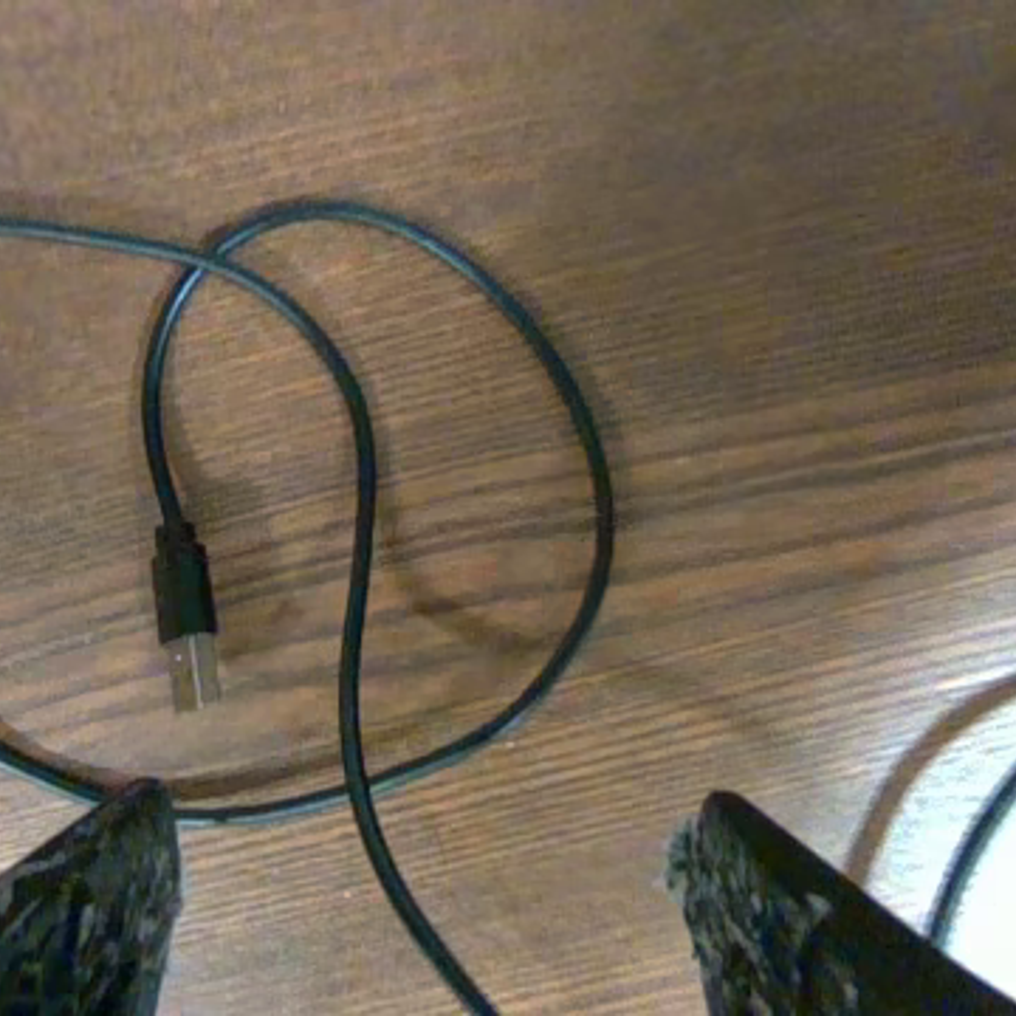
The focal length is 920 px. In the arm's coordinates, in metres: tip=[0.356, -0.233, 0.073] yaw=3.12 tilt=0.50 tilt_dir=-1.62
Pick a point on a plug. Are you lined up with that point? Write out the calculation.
Plug: at (179, 565)
Going straight down, the gripper lands at: (443, 704)
Offset right in the picture ≈ -0.050 m
Offset up in the picture ≈ 0.026 m
Picture right, in the arm's axes = (cos(yaw), sin(yaw)) = (cos(3.12), sin(3.12)) = (-1.000, 0.022)
Picture up, in the arm's axes = (-sin(yaw), cos(yaw)) = (-0.022, -1.000)
Move = offset right × picture right + offset up × picture up = -0.050 × (-1.000, 0.022) + 0.026 × (-0.022, -1.000) = (0.049, -0.027) m
Target = tip + move = (0.356, -0.233) + (0.049, -0.027) = (0.405, -0.260) m
Length of the move = √(0.049² + (-0.027)²) = 0.056 m
Lined up (within 0.02 m)? 0.056 ≥ 0.02, so no
